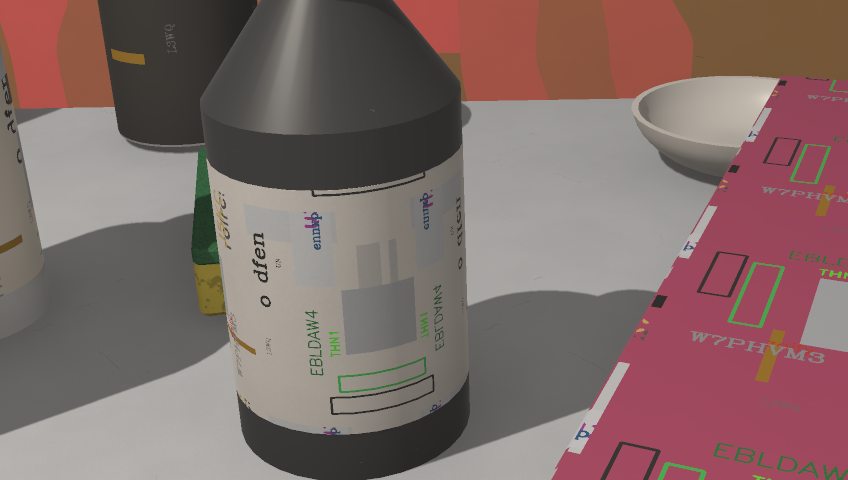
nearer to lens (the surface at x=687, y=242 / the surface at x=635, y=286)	the surface at x=687, y=242
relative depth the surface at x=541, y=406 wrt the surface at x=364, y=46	6.4 centimeters
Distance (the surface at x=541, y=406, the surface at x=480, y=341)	4.2 centimeters
